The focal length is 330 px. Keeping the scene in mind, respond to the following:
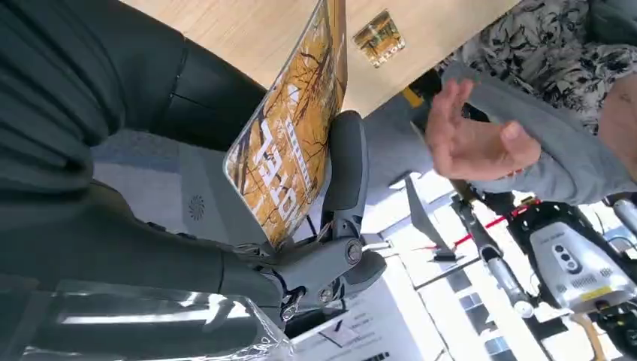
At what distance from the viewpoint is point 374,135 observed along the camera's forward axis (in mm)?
2515

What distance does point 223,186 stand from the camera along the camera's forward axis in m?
1.130

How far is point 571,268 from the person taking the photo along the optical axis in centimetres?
141.3

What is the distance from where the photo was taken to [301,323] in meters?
0.984
